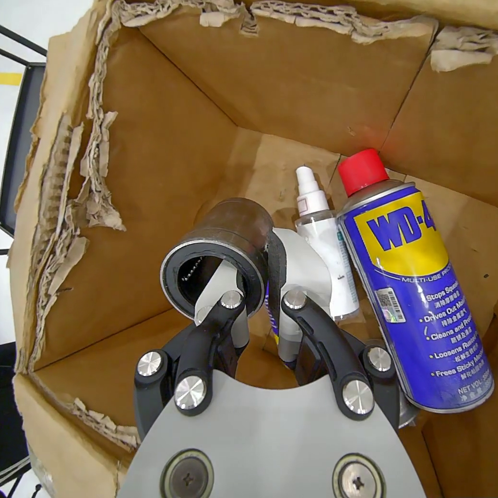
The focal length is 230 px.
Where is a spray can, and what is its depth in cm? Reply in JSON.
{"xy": [394, 242], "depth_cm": 15.3}
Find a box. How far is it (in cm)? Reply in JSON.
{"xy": [177, 104], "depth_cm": 16.6}
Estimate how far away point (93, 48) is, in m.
0.107
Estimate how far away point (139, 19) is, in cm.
10.7
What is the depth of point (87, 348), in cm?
16.6
